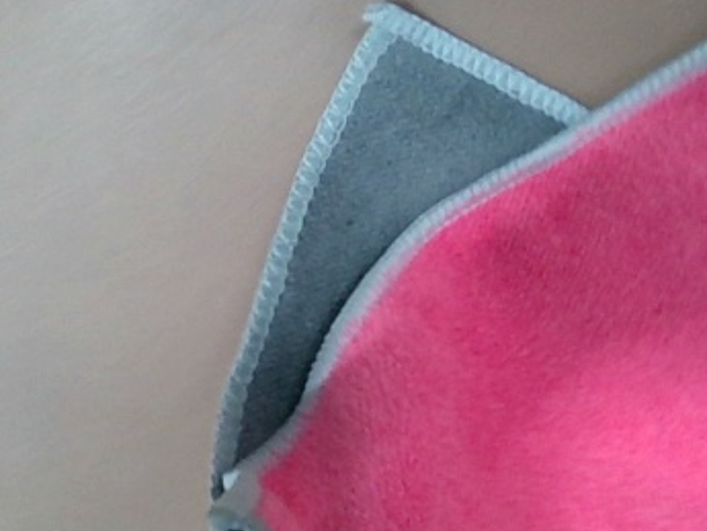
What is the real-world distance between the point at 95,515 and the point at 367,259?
0.135m

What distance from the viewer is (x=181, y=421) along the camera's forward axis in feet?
0.801

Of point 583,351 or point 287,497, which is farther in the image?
point 583,351

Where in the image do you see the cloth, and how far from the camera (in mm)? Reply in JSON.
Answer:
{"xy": [652, 398], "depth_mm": 215}

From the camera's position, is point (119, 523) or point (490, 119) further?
point (119, 523)

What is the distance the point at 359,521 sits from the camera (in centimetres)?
18.0

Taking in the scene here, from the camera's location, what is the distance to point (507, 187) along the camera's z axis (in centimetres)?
20.3

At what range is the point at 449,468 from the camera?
20.9 cm

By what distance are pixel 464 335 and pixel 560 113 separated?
6.1cm

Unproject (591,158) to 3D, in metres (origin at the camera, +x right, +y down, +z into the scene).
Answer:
(0.059, -0.026, 0.198)

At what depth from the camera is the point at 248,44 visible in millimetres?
200

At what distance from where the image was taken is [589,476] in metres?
0.224

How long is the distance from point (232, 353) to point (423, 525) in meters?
0.075

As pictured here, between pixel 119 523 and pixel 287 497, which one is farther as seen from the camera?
pixel 119 523

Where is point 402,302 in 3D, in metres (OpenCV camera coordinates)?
(0.013, 0.010, 0.208)

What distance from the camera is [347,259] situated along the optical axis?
213 mm

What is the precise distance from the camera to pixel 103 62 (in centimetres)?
20.5

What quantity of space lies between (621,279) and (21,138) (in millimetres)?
164
